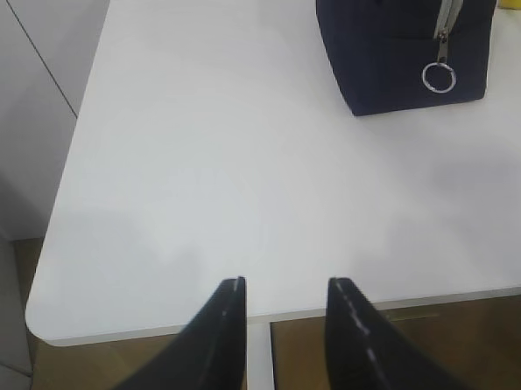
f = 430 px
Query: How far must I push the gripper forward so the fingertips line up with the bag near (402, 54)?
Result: roughly 12.7 in
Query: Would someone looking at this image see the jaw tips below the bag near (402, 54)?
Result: yes
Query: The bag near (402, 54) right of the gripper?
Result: yes
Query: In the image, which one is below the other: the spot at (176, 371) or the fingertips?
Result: the spot at (176, 371)
